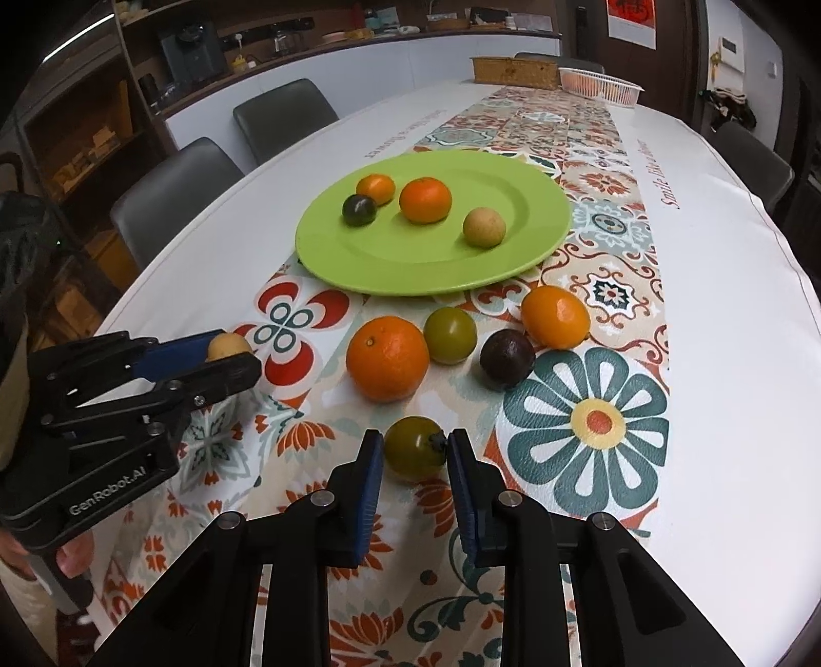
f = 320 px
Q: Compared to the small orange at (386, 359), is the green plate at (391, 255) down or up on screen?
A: up
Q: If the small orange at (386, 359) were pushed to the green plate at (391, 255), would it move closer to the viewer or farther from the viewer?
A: farther
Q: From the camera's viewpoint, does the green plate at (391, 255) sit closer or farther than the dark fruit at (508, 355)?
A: farther
